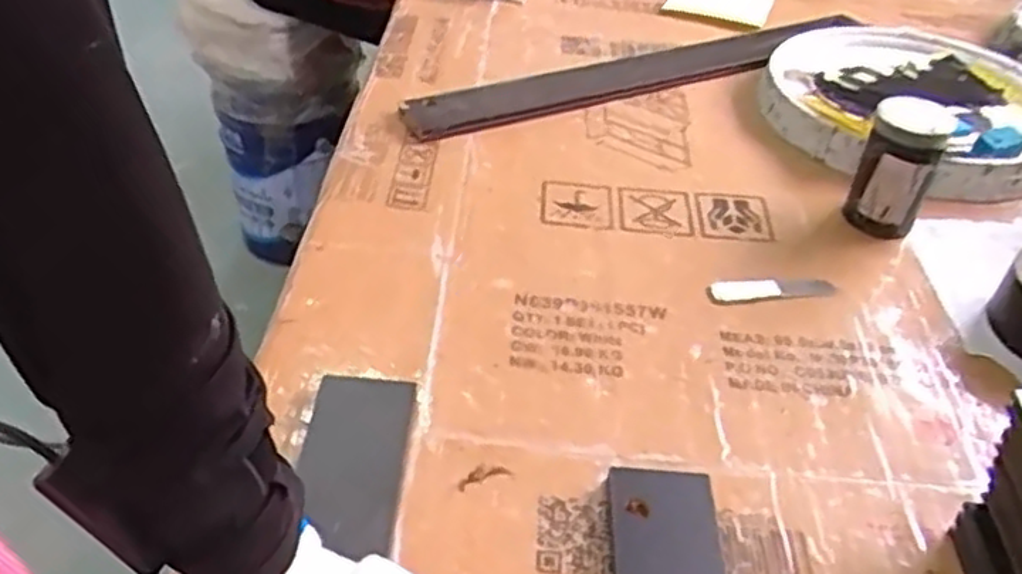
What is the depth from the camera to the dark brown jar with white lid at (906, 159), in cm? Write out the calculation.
Edges: (925, 99), (865, 233)
True span across the line of sight ≈ 11.4 cm
Span in pixels = √((925 - 865)² + (233 - 99)²) = 147 px
Focal length ≈ 860 px
Depth = focal length · true span / span in pixels = 860 · 11.4 / 147 = 66.7 cm
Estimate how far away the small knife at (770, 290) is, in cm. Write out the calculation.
Edges: (706, 293), (835, 288)
True span across the line of sight ≈ 9.8 cm
Span in pixels = √((835 - 706)² + (293 - 288)²) = 129 px
Depth = focal length · true span / span in pixels = 860 · 9.8 / 129 = 65.3 cm
